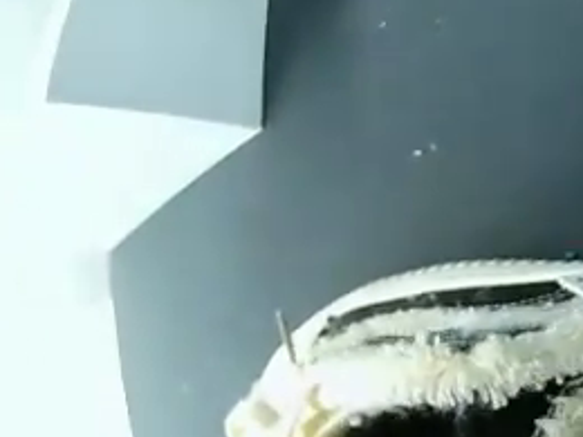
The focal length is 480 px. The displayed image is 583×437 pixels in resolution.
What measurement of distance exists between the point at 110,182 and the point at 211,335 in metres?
0.140

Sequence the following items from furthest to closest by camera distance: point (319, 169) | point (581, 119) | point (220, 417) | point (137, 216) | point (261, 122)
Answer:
point (137, 216), point (220, 417), point (261, 122), point (319, 169), point (581, 119)

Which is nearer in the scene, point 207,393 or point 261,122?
point 261,122

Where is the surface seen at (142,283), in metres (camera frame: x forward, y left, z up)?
(0.482, 0.161, -0.059)

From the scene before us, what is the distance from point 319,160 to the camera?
0.254m

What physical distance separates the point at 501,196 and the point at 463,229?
0.021 m

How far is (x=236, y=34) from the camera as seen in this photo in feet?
0.997

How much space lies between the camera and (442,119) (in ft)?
0.626

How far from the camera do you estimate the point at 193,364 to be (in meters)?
0.374

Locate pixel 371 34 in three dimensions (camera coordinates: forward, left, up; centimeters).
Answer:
(23.3, -3.4, 9.6)

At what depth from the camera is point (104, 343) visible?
75.4 centimetres

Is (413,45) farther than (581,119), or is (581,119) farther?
(413,45)

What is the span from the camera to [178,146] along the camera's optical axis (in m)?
0.310

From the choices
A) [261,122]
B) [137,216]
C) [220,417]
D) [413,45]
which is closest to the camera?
[413,45]

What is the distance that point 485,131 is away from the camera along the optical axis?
17.3cm

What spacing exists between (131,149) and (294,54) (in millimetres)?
118

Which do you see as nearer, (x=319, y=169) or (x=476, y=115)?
(x=476, y=115)

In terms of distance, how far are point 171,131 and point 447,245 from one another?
185 millimetres

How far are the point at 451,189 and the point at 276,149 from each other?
131 millimetres

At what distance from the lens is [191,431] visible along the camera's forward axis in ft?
1.277

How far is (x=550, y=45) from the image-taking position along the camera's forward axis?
0.501 ft

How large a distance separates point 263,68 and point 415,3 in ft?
0.415

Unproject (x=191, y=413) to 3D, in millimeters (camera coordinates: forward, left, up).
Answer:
(386, 96, -160)
